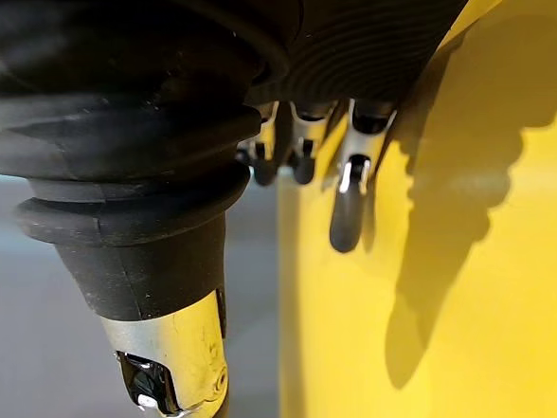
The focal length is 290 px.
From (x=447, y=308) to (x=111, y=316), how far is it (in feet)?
0.42

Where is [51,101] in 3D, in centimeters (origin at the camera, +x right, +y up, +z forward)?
(-3.8, 1.8, 4.7)

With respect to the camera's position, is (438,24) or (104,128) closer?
(104,128)

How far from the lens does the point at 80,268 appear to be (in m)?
0.06

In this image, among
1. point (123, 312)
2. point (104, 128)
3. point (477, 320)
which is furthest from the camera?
point (477, 320)

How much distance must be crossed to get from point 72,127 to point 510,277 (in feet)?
0.42

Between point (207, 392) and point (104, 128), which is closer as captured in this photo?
point (104, 128)

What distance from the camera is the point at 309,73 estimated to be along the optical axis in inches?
3.55

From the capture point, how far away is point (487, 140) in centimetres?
10.6

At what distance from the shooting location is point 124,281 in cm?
6.4

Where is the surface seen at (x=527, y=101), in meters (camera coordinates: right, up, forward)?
(0.077, 0.033, 0.093)

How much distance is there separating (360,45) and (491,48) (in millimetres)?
58

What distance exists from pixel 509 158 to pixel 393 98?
45mm

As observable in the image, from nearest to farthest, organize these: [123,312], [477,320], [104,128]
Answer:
[104,128] → [123,312] → [477,320]

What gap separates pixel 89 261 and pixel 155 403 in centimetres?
5.5

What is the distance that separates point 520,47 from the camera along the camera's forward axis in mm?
95

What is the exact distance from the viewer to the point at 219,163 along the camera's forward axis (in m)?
0.07

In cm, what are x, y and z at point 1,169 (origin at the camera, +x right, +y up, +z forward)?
(-5.3, 0.8, 5.3)

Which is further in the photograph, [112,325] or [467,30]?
[467,30]

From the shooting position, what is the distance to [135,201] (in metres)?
0.06

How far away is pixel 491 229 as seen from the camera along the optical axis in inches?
4.10

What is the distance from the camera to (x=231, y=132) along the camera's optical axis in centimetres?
6.2

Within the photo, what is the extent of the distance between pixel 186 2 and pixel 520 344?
0.13 meters
